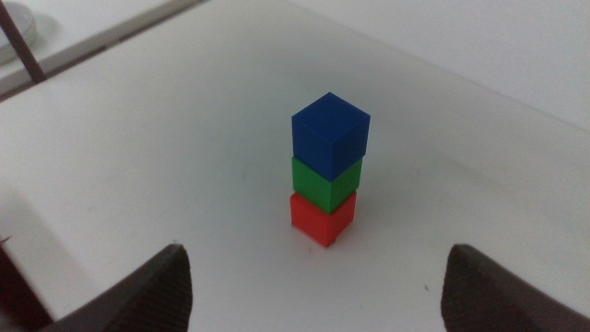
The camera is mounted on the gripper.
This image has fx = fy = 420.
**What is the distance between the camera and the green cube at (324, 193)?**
38.8 cm.

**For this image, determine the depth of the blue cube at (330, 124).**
The camera is 35.0 cm from the blue cube at (330, 124).

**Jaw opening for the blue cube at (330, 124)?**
Probably around 7.2 cm.

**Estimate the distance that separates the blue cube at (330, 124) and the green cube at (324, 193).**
roughly 7.1 cm

